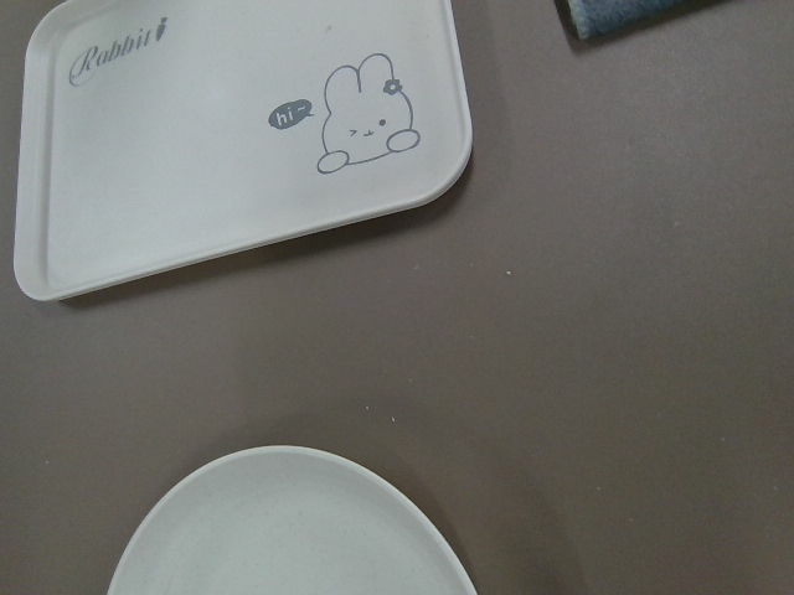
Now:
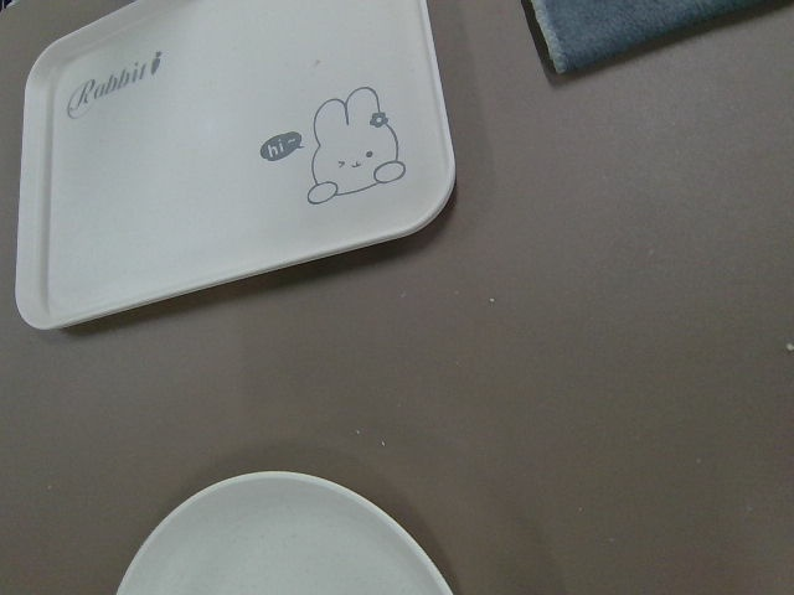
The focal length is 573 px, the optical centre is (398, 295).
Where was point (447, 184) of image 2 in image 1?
[463, 154]
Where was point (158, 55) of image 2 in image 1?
[163, 21]
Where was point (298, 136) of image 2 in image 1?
[308, 104]
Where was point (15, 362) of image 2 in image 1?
[12, 334]
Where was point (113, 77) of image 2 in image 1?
[116, 44]
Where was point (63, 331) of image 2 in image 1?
[63, 303]
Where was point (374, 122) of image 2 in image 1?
[387, 89]
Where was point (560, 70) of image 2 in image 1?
[583, 35]
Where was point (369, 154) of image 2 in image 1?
[381, 122]
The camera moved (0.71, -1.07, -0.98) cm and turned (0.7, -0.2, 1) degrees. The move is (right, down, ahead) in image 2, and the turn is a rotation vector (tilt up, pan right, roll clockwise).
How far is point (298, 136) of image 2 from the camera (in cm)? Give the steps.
Match in image 1: (308, 104)
Lens distortion: small
With the camera's turn undone = (308, 104) rotated by (-0.7, 0.2, -1) degrees = (307, 113)
Parallax in y = 113 - 136 = -23 px
Pixels from centre = 113 - 295 = -182 px
Depth = (focal length · move down - pixels from centre · move ahead) / parallax = (573 · (-1.07) - (-182) · (-0.98)) / (-23) = (-613.11 - 178.36) / (-23) = -791.47 / (-23) = 34.4 cm
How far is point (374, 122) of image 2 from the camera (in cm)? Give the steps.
Match in image 1: (387, 89)
Lens distortion: small
With the camera's turn undone = (387, 89) rotated by (-0.7, 0.2, -1) degrees = (386, 97)
Parallax in y = 97 - 122 = -25 px
Pixels from centre = 97 - 295 = -198 px
Depth = (focal length · move down - pixels from centre · move ahead) / parallax = (573 · (-1.07) - (-198) · (-0.98)) / (-25) = (-613.11 - 194.04) / (-25) = -807.15 / (-25) = 32.3 cm
